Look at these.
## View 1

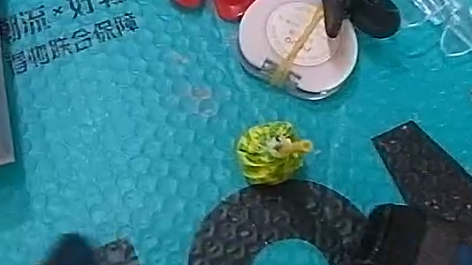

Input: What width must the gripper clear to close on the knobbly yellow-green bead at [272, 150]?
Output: 29 mm, roughly.
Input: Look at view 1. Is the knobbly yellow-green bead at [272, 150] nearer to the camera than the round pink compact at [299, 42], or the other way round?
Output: The knobbly yellow-green bead is closest.
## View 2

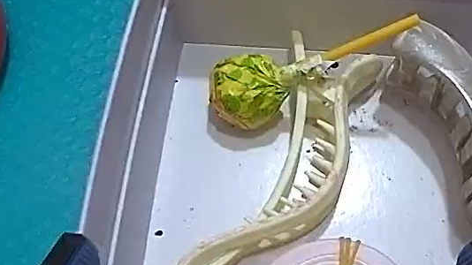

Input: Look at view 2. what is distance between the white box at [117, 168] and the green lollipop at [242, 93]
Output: Estimated: 49 mm.
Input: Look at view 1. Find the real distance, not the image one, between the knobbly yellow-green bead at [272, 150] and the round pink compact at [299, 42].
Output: 57 mm or so.
